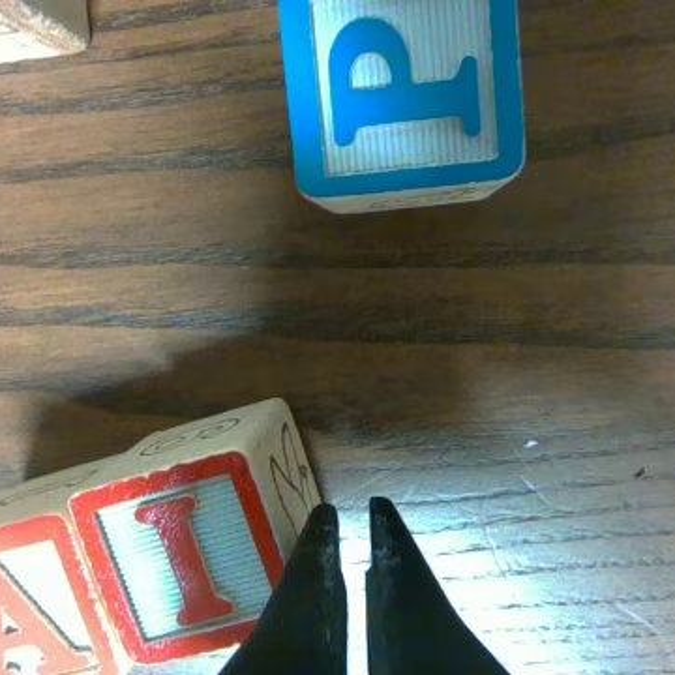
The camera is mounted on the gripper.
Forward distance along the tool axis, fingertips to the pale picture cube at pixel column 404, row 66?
Looks like 0.5 inches.

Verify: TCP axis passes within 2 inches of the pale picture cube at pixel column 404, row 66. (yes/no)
No

